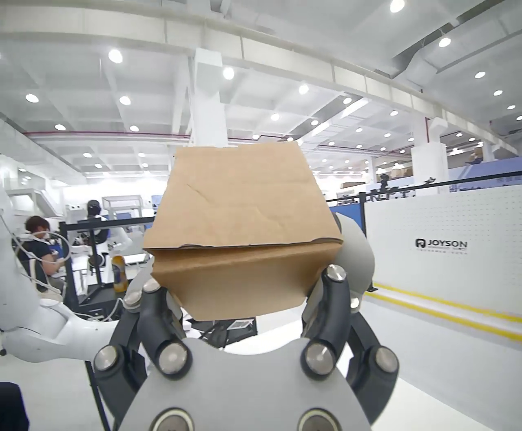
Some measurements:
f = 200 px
- What depth does the camera see the carton at (inches)?
- Somewhere near 3.6 inches.
- Please work out how wide the carton is. (in inches)
- It measures about 3.3 inches.
